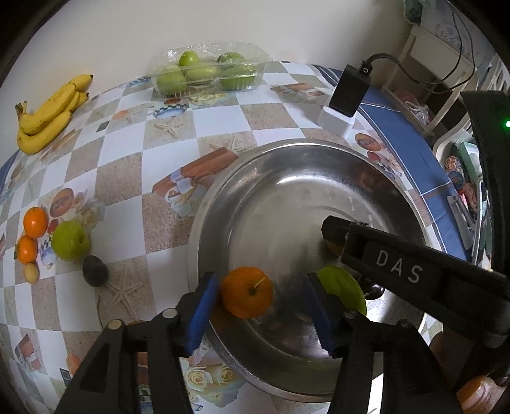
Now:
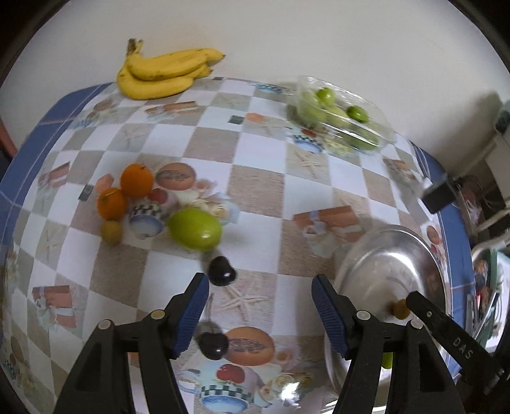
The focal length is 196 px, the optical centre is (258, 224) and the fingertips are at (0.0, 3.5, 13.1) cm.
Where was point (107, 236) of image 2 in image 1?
[28, 277]
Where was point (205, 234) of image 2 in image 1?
[68, 242]
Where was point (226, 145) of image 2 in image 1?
[94, 153]
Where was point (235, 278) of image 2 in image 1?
[108, 273]
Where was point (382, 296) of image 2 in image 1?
[305, 234]
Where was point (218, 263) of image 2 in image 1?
[88, 265]
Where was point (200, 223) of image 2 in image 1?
[63, 233]
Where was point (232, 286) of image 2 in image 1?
[111, 282]
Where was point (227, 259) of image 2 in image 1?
[97, 257]
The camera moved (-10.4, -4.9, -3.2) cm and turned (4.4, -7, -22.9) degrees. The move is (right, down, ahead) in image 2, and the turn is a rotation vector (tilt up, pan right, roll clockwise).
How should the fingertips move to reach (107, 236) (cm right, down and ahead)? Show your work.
In image 1: (28, 277)
Lens distortion: too large to triangulate
Estimated depth ≈ 15.6 cm
Right of the camera ≈ -15.3 cm
Down from the camera ≈ 1.2 cm
Offset = (right, down, depth) - fingertips = (-15.3, 1.2, 15.6) - (0.0, 3.5, 13.1) = (-15.3, -2.3, 2.5) cm
Would the fingertips close on that exact spot? no
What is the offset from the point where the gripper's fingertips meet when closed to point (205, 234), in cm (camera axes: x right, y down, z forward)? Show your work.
In image 1: (68, 242)
Lens distortion: too large to triangulate
Estimated depth ≈ 16.4 cm
Right of the camera ≈ -4.6 cm
Down from the camera ≈ 0.9 cm
Offset = (right, down, depth) - fingertips = (-4.6, 0.9, 16.4) - (0.0, 3.5, 13.1) = (-4.6, -2.6, 3.3) cm
Would the fingertips close on that exact spot? no
